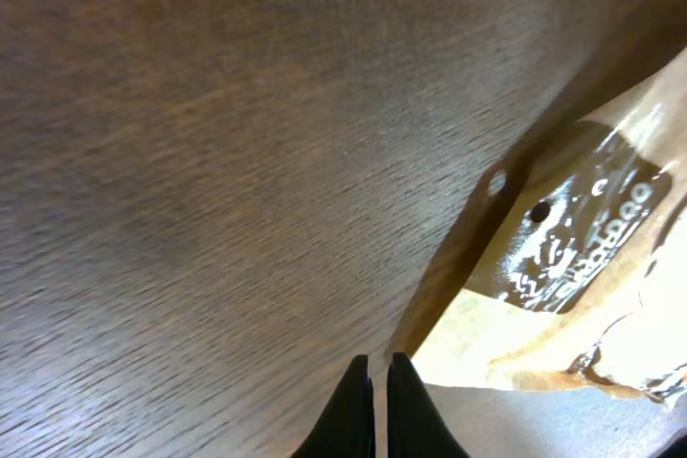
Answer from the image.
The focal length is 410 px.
In the gripper's forward direction, the gap from the tips to the packet at x=627, y=266 measures 3in.
To line up with the packet at x=627, y=266, the gripper must shift right.
